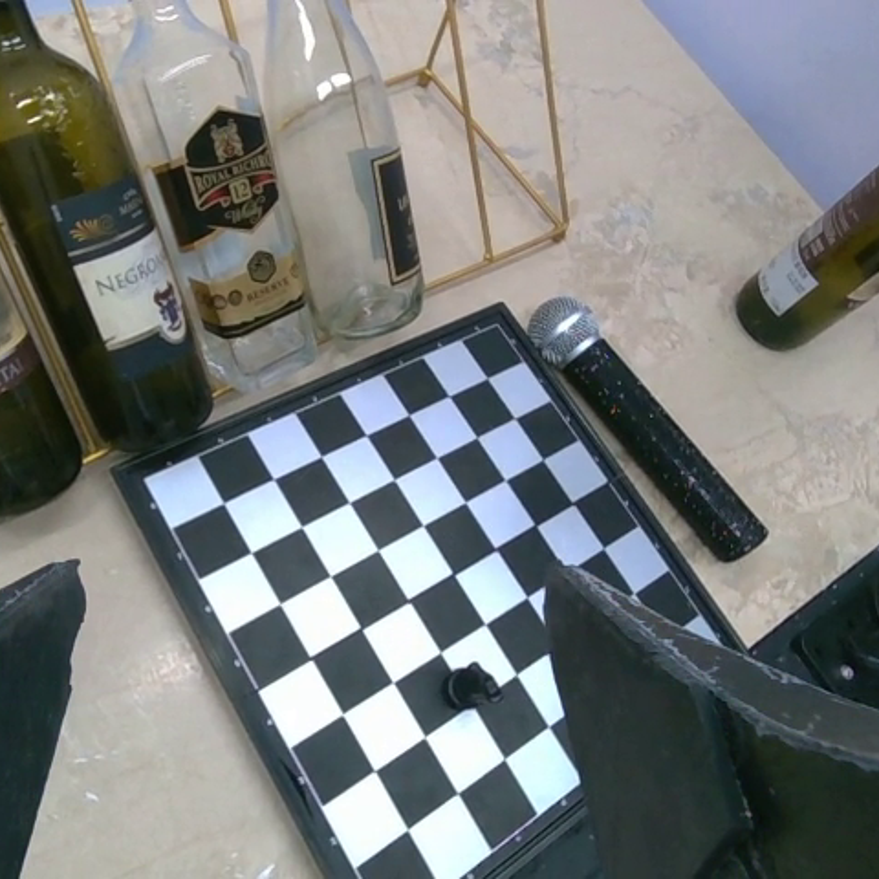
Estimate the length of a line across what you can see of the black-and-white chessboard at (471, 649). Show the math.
Actual size: about 30.9 cm
Opposite edges: (324, 379), (565, 822)
Size in the image = sqrt((565 - 324)^2 + (822 - 379)^2) = 504 px
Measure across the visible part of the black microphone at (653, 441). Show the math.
Actual size: about 22.8 cm
Opposite edges: (543, 305), (745, 554)
Size in the image = sqrt((745 - 543)^2 + (554 - 305)^2) = 321 px
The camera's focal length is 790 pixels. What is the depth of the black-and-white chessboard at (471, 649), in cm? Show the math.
Distance from the camera = focal length * actual size / size in the image = 790 * 30.9 / 504 = 48.4 cm
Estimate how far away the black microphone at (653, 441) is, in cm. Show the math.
Distance from the camera = focal length * actual size / size in the image = 790 * 22.8 / 321 = 56.1 cm
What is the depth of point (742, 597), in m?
0.567
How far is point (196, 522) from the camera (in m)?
0.473
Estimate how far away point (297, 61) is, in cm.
45.7
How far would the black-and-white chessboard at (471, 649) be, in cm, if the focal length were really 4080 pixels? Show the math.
Distance from the camera = focal length * actual size / size in the image = 4080 * 30.9 / 504 = 250.1 cm
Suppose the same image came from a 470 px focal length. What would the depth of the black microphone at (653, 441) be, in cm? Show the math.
Distance from the camera = focal length * actual size / size in the image = 470 * 22.8 / 321 = 33.4 cm
